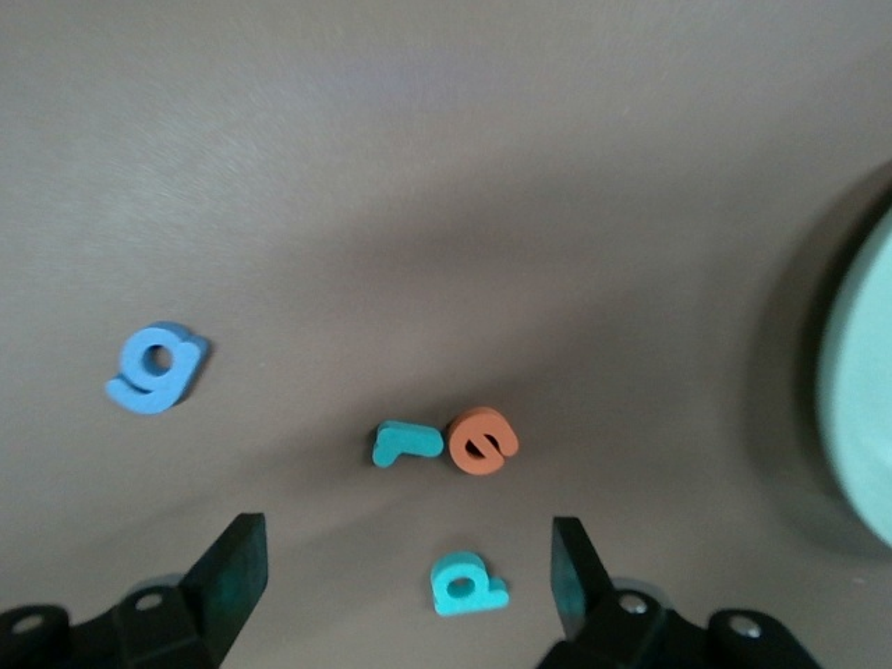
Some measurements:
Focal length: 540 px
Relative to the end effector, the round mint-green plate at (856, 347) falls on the right.
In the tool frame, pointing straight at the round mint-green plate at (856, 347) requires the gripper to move up.
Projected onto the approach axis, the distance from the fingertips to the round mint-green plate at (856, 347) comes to 51 millimetres.
